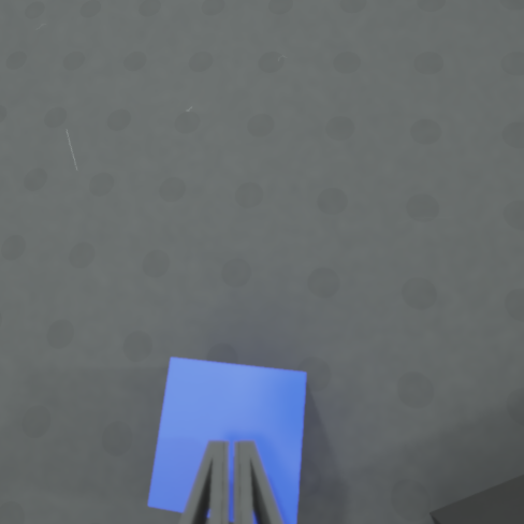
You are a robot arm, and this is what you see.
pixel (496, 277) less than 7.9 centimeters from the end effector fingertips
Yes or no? no
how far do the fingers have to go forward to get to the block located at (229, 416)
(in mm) The forward distance from the fingertips along the approach axis to the block located at (229, 416) is 10 millimeters.
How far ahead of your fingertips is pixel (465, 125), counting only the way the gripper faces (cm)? Looking down the gripper's axis, the fingertips are behind pixel (465, 125) by 8.8 centimeters.
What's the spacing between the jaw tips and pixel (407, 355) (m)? Measured from the fingertips, pixel (407, 355) is 0.070 meters away.
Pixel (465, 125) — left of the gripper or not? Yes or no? no
